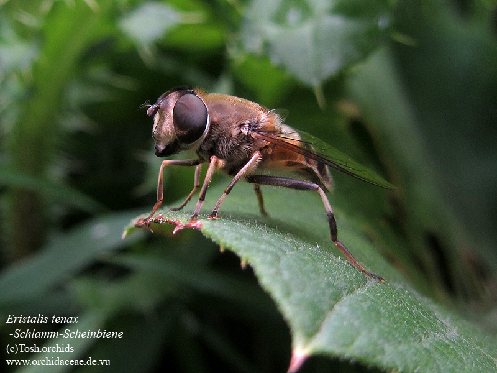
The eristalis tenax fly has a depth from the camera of 0.038 m.
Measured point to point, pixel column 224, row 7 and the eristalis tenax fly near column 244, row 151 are 0.015 m apart.
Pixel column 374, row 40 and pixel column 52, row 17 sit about 0.024 m from each other.
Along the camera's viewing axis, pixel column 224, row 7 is 0.048 m out.
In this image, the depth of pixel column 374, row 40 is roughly 0.042 m.
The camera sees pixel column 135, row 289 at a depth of 0.046 m.
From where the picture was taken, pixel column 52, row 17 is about 0.048 m away.
